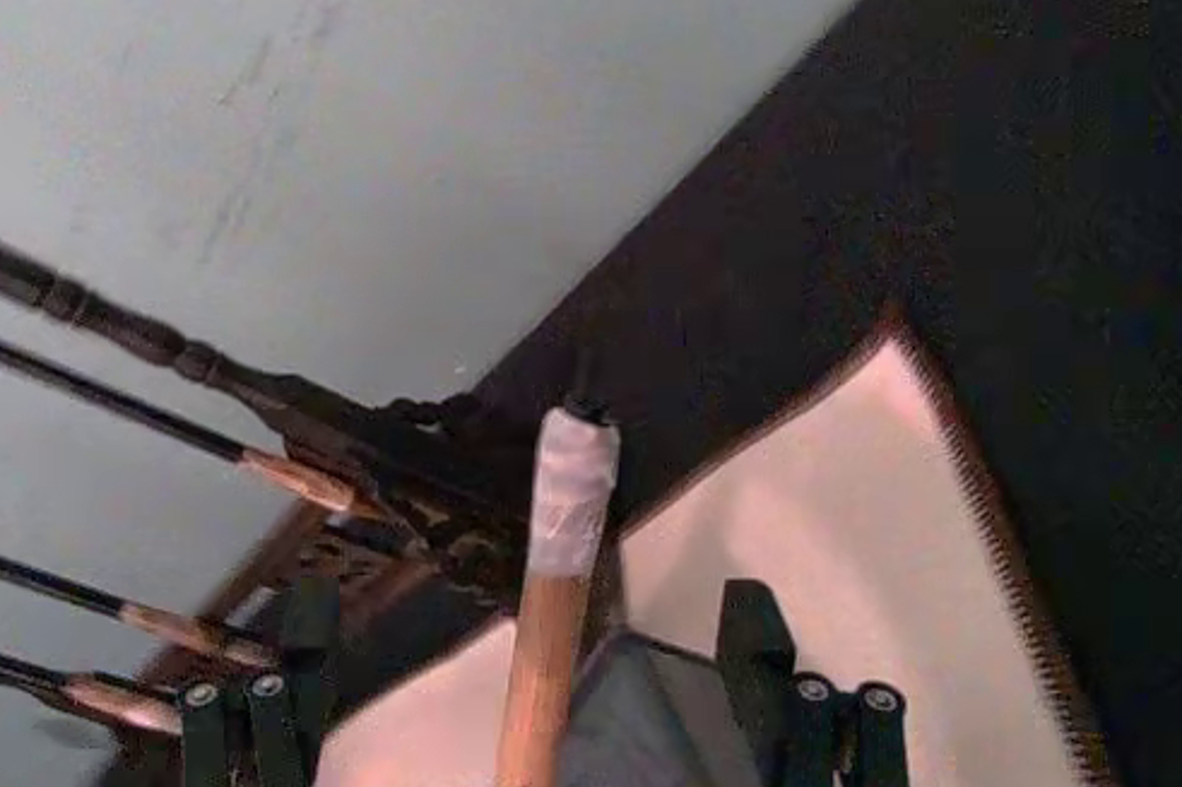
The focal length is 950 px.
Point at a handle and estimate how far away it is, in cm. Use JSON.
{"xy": [547, 655], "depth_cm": 19.0}
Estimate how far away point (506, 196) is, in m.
0.437
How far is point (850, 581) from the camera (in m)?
0.246
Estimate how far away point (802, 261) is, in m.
0.325
